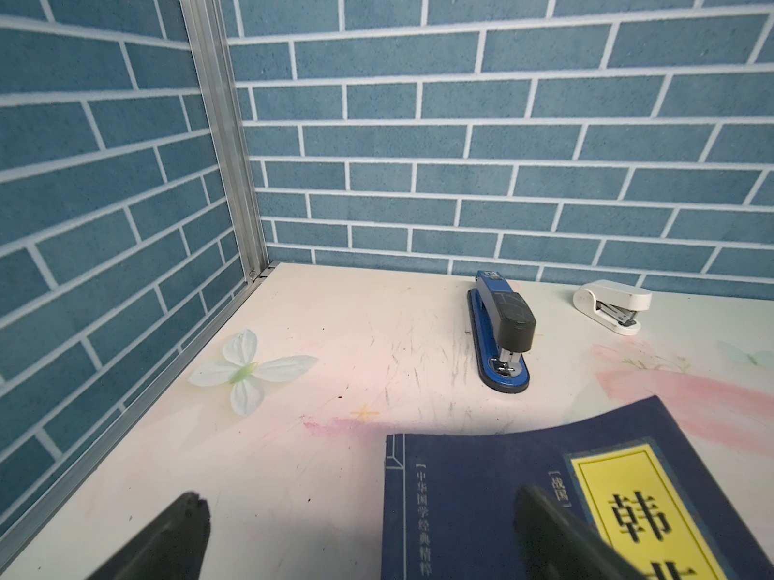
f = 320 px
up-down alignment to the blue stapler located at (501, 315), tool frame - down by 3.6 cm
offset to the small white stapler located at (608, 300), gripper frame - right by 25.6 cm / down by 5.6 cm / forward by 24.0 cm
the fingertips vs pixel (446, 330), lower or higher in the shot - lower
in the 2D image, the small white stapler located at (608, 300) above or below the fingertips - above
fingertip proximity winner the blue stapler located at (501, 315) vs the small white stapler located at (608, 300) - the blue stapler
